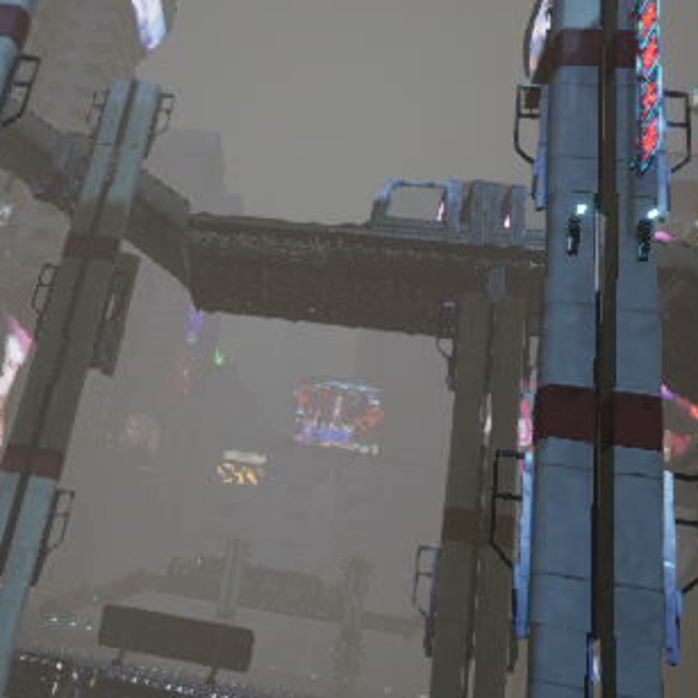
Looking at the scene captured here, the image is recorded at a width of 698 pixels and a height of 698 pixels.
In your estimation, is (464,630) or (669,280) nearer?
(464,630)

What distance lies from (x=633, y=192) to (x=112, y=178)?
2169cm

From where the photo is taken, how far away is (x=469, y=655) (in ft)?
75.0

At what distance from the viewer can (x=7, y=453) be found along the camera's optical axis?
24.3m

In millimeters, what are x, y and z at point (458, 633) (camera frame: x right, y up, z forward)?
(3216, -8818, 22673)

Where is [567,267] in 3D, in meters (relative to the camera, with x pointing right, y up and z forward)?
(4.26, 1.58, 16.08)

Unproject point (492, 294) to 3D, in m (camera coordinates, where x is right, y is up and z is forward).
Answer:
(5.08, 1.91, 29.00)

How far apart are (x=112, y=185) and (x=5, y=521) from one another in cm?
1435

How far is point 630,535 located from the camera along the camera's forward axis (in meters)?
13.7

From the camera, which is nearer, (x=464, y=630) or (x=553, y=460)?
(x=553, y=460)

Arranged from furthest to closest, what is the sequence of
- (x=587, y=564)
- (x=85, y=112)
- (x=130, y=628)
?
(x=85, y=112) → (x=130, y=628) → (x=587, y=564)

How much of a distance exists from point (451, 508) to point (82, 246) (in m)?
17.2

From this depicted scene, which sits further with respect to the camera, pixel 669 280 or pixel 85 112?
pixel 85 112

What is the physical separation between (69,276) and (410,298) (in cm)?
1380

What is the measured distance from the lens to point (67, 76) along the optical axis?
254 ft

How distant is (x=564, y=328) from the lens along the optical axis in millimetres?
15419

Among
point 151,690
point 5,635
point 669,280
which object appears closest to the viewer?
point 5,635

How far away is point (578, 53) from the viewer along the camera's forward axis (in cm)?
1841

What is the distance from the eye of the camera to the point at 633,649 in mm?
12936

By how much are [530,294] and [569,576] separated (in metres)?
19.3

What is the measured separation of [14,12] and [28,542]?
16230 mm

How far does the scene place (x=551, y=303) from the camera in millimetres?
15733

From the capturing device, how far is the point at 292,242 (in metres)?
30.4
